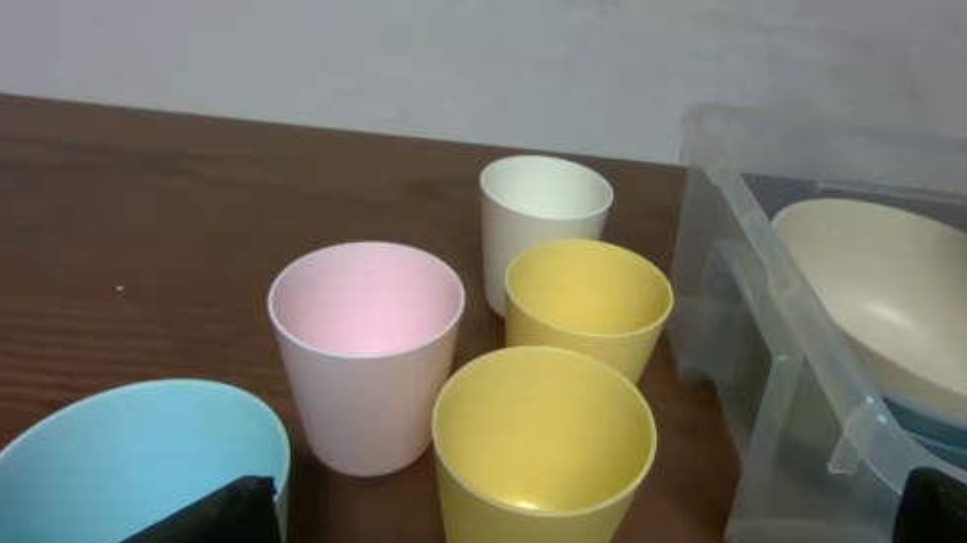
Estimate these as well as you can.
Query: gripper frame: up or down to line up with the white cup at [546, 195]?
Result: Down.
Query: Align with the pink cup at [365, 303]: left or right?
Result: Left.
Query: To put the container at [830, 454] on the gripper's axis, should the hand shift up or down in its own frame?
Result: Down.
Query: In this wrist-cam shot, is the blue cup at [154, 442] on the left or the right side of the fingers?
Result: Left.
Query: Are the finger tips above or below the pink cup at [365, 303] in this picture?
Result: Below.
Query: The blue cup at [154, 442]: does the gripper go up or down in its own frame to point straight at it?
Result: Down.
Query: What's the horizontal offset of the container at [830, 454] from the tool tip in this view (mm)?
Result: 79 mm right.
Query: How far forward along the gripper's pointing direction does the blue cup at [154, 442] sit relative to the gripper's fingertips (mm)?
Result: ~93 mm.
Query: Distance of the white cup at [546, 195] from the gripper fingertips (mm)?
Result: ~307 mm.
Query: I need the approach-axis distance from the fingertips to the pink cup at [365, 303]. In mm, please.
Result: ~189 mm.
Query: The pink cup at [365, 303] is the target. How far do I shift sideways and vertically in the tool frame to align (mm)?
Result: 96 mm left, then 68 mm down.
